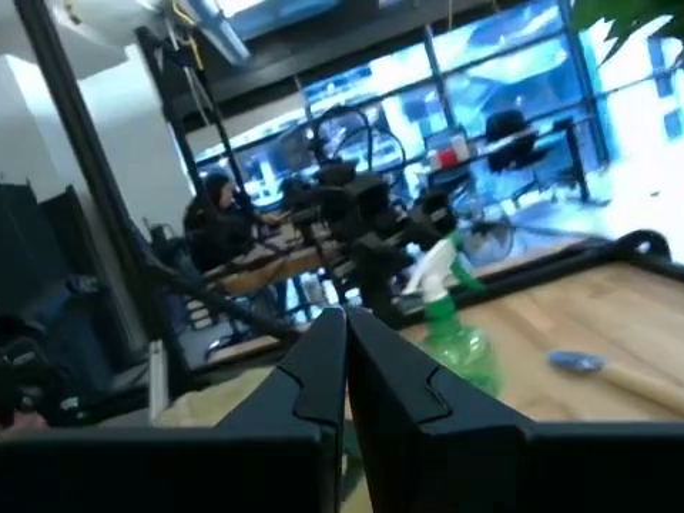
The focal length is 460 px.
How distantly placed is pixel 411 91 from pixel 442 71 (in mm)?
347

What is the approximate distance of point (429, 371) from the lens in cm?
7.6

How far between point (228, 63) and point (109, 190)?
4131mm

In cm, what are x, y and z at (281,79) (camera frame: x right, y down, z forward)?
(-58.7, -170.3, 441.5)

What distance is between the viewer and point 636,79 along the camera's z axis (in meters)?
4.51

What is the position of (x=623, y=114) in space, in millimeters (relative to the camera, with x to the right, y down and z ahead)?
(2650, -1341, 4551)

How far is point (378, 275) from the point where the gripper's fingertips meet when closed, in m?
0.47

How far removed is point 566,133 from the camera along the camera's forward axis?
4585 mm

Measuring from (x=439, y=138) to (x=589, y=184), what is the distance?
146.9 cm

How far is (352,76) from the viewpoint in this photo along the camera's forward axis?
447.3cm

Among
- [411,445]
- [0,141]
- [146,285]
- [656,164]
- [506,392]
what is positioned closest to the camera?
[411,445]

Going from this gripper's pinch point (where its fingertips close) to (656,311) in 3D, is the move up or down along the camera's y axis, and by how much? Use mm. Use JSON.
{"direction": "down", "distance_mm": 46}

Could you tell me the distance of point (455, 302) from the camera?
0.76m

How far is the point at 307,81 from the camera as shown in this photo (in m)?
4.45

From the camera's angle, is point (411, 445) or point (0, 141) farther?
point (0, 141)

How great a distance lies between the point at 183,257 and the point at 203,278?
242mm

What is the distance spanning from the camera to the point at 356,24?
172.50 inches

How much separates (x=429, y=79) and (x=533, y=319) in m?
4.29

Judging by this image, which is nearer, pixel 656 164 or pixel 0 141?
pixel 0 141

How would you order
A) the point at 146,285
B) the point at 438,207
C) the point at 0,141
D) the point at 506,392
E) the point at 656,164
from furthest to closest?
the point at 656,164 → the point at 0,141 → the point at 146,285 → the point at 438,207 → the point at 506,392

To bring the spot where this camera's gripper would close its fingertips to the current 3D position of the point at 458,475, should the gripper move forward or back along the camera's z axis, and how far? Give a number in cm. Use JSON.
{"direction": "back", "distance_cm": 5.8}

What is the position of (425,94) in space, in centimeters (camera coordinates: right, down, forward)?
(79.2, -155.6, 452.1)

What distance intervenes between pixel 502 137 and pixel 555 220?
1092 mm

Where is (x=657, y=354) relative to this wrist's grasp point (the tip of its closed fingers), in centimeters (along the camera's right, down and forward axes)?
(30.8, 7.8, 36.9)

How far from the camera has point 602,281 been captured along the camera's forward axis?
0.69m

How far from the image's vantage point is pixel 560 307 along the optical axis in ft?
2.13

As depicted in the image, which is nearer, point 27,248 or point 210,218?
point 210,218
